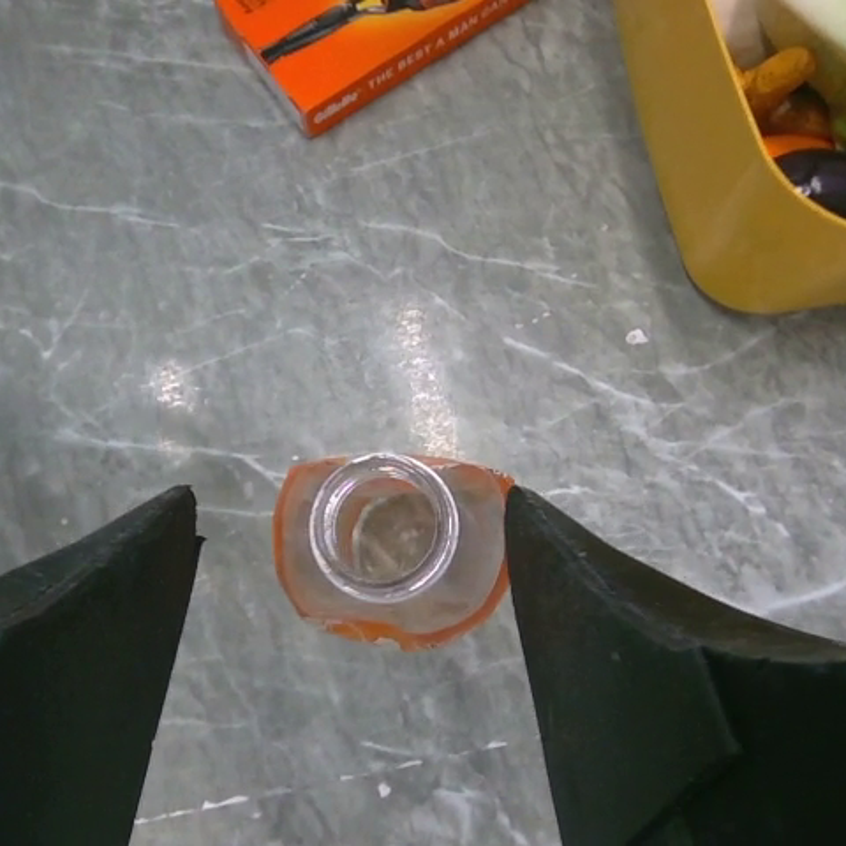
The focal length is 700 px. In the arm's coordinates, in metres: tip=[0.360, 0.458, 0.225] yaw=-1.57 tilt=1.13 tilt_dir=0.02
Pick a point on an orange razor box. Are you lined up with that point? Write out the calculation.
Orange razor box: at (326, 53)
Going straight down, the gripper lands at: (347, 504)
Error right in the image ≈ -0.031 m
Error up in the image ≈ 0.277 m
Image right, in the arm's axes = (cos(yaw), sin(yaw)) = (cos(-1.57), sin(-1.57)) = (0.001, -1.000)
Image up, in the arm's axes = (-sin(yaw), cos(yaw)) = (1.000, 0.001)
Move = error right · image right + error up · image up = -0.031 · (0.001, -1.000) + 0.277 · (1.000, 0.001) = (0.277, 0.031) m
Goal = tip + move = (0.360, 0.458) + (0.277, 0.031) = (0.637, 0.489) m
Length of the move = √(0.277² + 0.031²) = 0.279 m
Lined up (within 0.02 m)? 0.279 ≥ 0.02, so no
